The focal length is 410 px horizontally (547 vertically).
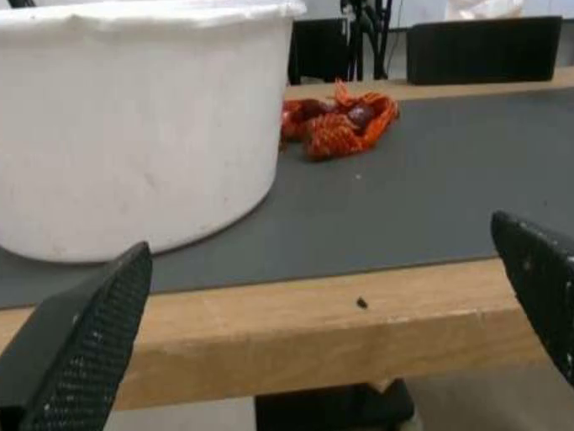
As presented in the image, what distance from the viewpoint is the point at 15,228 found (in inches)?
7.82

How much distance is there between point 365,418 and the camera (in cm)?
111.1

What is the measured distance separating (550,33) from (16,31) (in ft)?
2.430

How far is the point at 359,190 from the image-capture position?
271 mm

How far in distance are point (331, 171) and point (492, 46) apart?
50.1 cm

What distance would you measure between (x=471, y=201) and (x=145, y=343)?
19.2cm

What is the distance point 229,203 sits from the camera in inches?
8.82

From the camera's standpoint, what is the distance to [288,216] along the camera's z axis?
242mm

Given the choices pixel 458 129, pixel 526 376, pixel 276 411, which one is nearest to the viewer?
pixel 458 129

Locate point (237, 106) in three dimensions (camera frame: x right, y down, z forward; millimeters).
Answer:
(-25, -41, 204)

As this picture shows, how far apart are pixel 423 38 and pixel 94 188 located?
619mm

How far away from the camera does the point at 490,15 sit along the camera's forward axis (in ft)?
2.270

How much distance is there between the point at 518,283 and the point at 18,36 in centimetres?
18.1

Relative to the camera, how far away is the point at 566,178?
0.271 meters

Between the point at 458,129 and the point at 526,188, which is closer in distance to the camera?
the point at 526,188

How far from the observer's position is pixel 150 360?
15.5 centimetres

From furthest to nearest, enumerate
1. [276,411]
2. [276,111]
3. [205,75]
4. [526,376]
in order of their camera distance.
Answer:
[526,376]
[276,411]
[276,111]
[205,75]

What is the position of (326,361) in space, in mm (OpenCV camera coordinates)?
(15, 42, 158)

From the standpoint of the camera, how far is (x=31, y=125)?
17.0 centimetres

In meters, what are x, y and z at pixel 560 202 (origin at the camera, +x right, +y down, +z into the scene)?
(0.159, -0.006, 0.238)

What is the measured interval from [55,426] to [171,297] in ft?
0.348

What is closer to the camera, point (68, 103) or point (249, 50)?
point (68, 103)

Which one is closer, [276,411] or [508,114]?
[508,114]
